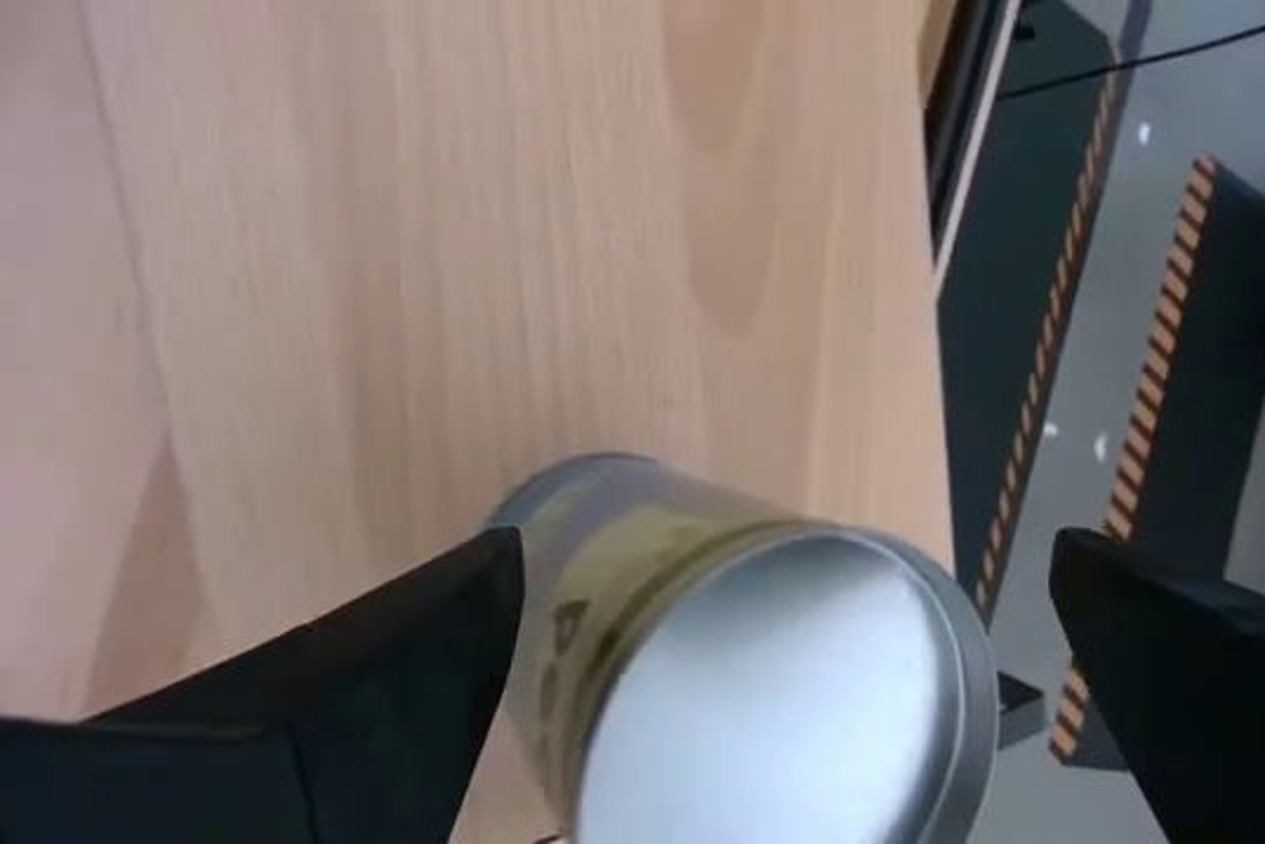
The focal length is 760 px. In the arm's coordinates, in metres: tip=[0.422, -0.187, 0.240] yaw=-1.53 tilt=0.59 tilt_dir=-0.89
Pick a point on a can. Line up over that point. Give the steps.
Can: at (757, 644)
Spot straight below the gripper: (760, 545)
Error right in the image ≈ 0.000 m
Error up in the image ≈ -0.016 m
Image right, in the arm's axes = (cos(yaw), sin(yaw)) = (cos(-1.53), sin(-1.53)) = (0.041, -0.999)
Image up, in the arm's axes = (-sin(yaw), cos(yaw)) = (0.999, 0.041)
Move = error right × image right + error up × image up = 0.000 × (0.041, -0.999) + (-0.016) × (0.999, 0.041) = (-0.016, -0.001) m
New position = tip + move = (0.422, -0.187) + (-0.016, -0.001) = (0.406, -0.188) m
Distance to move = √((-0.016)² + (-0.001)²) = 0.016 m
Lined up already (within 0.02 m)? 0.016 < 0.02, so yes
